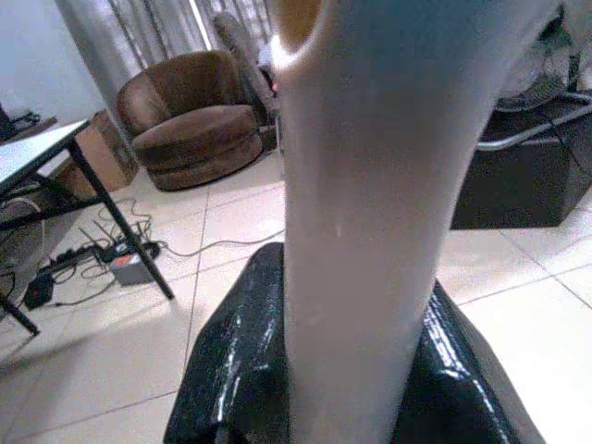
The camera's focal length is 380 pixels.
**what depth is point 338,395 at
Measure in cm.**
Roughly 5.9 cm.

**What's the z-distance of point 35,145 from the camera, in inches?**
The camera is 37.1 in from point 35,145.

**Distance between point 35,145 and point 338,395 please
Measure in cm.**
Roughly 112.9 cm.

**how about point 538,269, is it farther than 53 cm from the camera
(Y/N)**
Y.

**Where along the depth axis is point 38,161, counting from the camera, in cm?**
Looks like 83.8 cm.

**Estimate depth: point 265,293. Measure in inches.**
Approximately 2.6 in.

